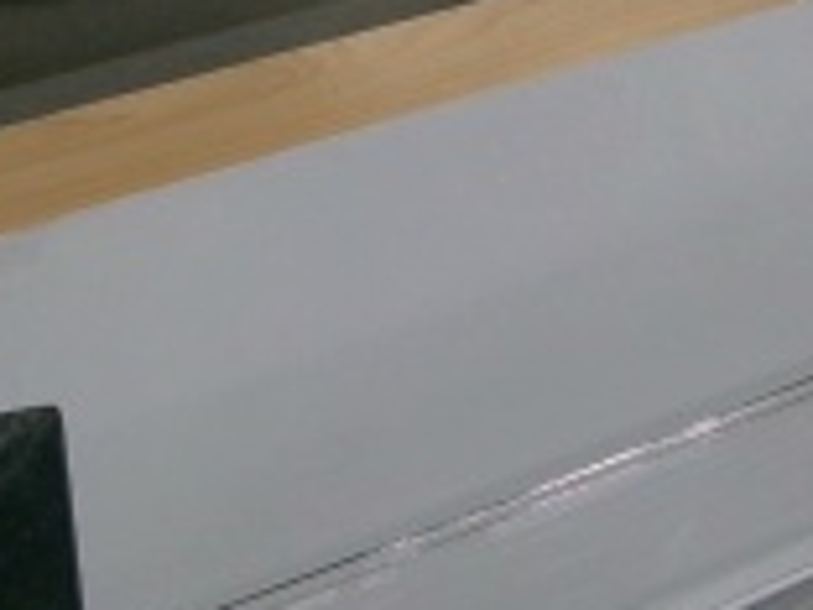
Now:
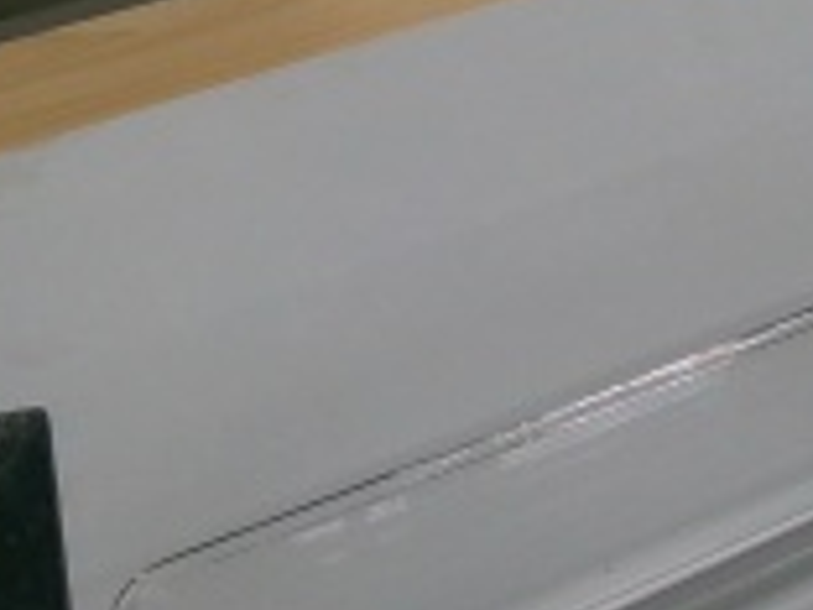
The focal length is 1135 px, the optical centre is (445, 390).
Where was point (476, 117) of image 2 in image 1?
[459, 203]
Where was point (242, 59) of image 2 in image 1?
[236, 144]
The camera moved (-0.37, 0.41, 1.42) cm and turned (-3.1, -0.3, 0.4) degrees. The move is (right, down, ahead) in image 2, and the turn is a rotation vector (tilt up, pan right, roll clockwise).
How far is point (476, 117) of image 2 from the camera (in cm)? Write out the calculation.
In image 1: (459, 203)
Lens distortion: small
Corrected for the turn = (459, 203) rotated by (3.1, 0.3, -0.4) degrees = (464, 139)
Disparity in y = 139 − 117 = 22 px
Pixels from centre = 139 − 390 = -251 px
Depth = (focal length × move down − pixels from centre × move ahead) ÷ disparity = (1135 × 0.41 − (-251) × 1.42) ÷ 22 = (465.35 − (-356.42)) ÷ 22 = 821.77 ÷ 22 = 37.4 cm
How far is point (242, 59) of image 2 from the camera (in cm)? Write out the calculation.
In image 1: (236, 144)
Lens distortion: small
Corrected for the turn = (236, 144) rotated by (3.1, 0.3, -0.4) degrees = (237, 81)
Disparity in y = 81 − 59 = 22 px
Pixels from centre = 81 − 390 = -309 px
Depth = (focal length × move down − pixels from centre × move ahead) ÷ disparity = (1135 × 0.41 − (-309) × 1.42) ÷ 22 = (465.35 − (-438.78)) ÷ 22 = 904.13 ÷ 22 = 41.1 cm
